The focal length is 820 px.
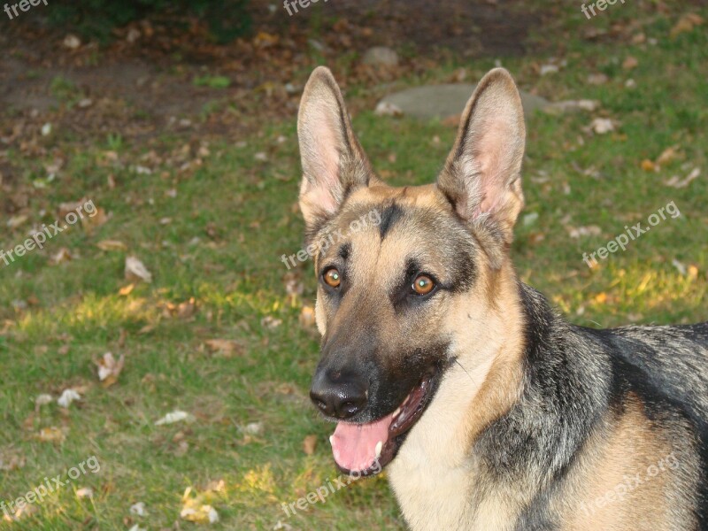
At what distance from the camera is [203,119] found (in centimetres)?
1118

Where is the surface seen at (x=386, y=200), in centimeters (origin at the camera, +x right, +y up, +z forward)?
(16, 32, 408)

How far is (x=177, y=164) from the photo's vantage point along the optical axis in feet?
33.8

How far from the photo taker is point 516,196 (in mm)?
3877

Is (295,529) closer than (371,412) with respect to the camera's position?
No

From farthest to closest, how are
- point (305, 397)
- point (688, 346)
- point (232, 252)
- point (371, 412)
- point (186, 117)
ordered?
point (186, 117) > point (232, 252) > point (305, 397) > point (688, 346) > point (371, 412)

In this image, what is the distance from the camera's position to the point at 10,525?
5172mm

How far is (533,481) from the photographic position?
3619mm

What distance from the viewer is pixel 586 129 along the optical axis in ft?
33.1

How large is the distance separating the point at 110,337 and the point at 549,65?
7973mm

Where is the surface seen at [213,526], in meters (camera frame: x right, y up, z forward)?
(-0.87, -1.63, 5.11)

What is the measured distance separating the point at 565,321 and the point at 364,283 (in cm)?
106

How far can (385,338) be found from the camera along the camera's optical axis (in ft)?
11.9

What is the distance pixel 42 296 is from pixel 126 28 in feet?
20.1

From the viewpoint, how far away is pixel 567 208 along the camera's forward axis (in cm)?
852

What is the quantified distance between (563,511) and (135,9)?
407 inches

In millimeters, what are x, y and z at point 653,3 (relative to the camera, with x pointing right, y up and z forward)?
(5047, 4420, 13812)

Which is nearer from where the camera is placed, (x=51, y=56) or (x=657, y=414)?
(x=657, y=414)

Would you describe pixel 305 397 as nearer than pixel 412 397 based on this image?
No

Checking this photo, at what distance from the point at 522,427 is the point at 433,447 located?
0.42m

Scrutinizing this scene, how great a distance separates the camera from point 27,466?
18.8 feet

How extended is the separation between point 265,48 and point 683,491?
10.7m

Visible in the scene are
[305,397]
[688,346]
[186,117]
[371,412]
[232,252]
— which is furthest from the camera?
[186,117]
